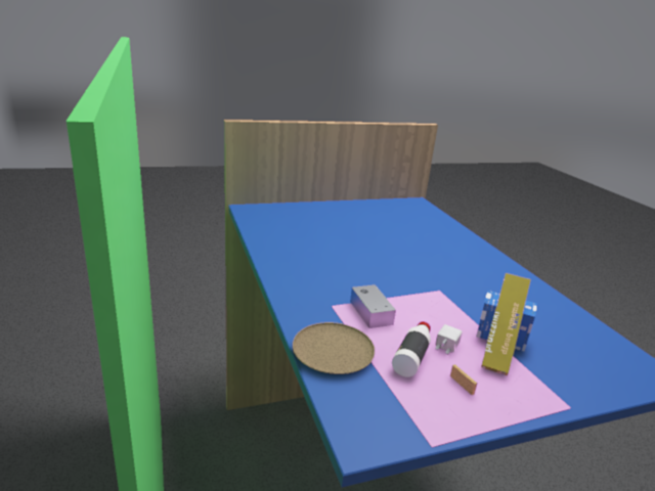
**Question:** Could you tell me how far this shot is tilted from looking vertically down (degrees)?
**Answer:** about 65°

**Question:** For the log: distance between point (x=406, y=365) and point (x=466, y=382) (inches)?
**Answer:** about 4.4 in

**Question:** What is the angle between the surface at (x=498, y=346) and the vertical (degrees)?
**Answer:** about 50°

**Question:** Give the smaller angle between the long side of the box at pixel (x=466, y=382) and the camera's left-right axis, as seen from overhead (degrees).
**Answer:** about 60°

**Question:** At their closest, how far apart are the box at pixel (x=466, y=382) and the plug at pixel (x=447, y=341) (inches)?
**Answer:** about 2.2 in

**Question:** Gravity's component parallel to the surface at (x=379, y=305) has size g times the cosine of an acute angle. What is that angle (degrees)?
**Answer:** about 90°

